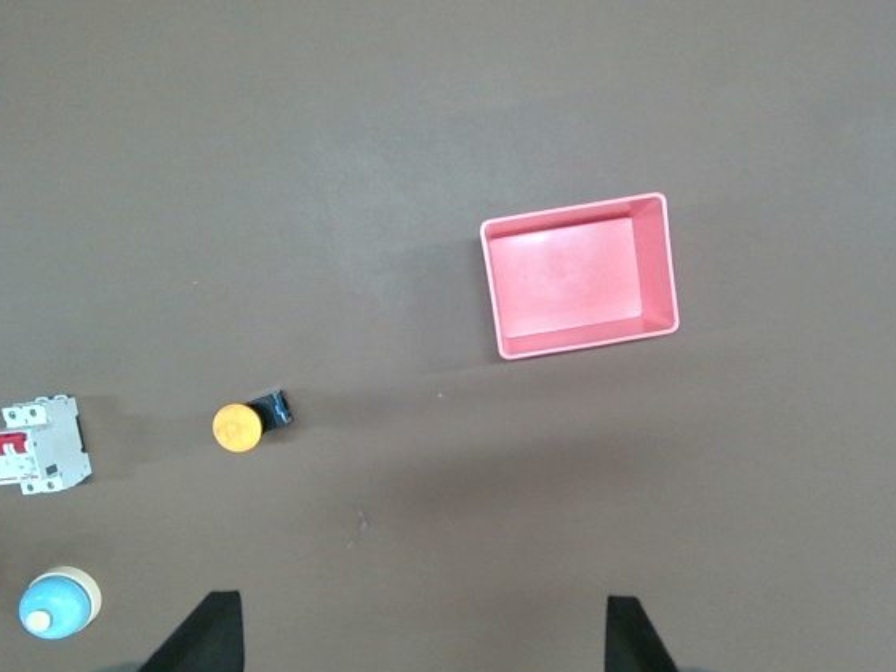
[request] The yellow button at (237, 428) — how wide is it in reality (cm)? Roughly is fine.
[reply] 4 cm
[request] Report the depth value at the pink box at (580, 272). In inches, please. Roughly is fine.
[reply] Around 22 in.
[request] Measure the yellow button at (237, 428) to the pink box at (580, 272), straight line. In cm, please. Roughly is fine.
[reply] Close to 32 cm.
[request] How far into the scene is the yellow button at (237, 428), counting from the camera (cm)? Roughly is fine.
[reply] Close to 48 cm.
